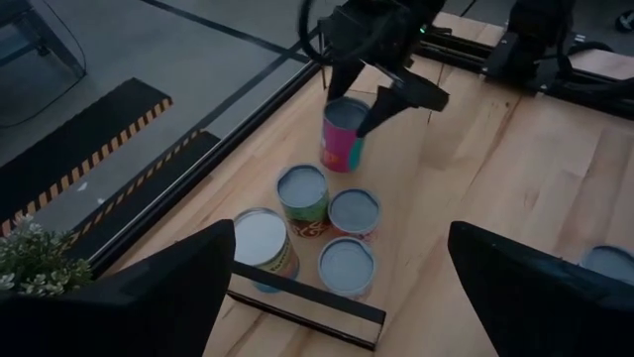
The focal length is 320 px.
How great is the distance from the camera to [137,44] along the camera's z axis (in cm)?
251.1

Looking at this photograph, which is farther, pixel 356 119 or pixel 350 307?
pixel 356 119

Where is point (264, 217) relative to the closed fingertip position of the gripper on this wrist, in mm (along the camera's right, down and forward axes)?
(-69, 20, 240)

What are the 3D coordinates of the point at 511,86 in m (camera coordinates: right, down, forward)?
(0.381, -0.188, 0.630)

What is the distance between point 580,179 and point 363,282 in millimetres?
408

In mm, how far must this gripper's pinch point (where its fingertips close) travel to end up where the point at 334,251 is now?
262

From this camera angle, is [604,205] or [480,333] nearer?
[480,333]

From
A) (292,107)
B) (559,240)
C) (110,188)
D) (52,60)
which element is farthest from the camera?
(52,60)

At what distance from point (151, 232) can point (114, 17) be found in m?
3.14

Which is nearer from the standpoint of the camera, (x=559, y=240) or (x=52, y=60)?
(x=559, y=240)

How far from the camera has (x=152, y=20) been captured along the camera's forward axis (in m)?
2.70

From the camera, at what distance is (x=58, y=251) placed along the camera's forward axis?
340 millimetres

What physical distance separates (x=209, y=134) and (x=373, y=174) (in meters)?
1.58

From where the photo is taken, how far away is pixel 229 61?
7.399 ft

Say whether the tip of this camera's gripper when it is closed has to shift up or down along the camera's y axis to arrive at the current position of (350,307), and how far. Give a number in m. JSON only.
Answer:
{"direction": "down", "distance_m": 0.079}

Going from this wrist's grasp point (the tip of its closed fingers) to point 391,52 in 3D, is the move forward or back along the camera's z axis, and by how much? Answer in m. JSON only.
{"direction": "forward", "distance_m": 0.229}

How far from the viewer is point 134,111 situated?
2.06 m

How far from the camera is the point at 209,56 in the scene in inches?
91.23

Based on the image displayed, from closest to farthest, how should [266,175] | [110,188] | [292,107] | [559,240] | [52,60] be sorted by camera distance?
[559,240]
[266,175]
[292,107]
[110,188]
[52,60]

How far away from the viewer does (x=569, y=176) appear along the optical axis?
0.50m

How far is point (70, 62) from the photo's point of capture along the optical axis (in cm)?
238.7

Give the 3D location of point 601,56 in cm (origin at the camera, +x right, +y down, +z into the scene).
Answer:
(57.8, -25.7, 65.0)

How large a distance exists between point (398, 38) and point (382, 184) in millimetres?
211

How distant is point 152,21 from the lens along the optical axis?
268.7 centimetres

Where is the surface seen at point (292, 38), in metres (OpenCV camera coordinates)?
(-0.193, -1.046, 2.335)

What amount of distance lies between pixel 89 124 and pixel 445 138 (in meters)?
2.25

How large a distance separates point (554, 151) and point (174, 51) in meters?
2.57
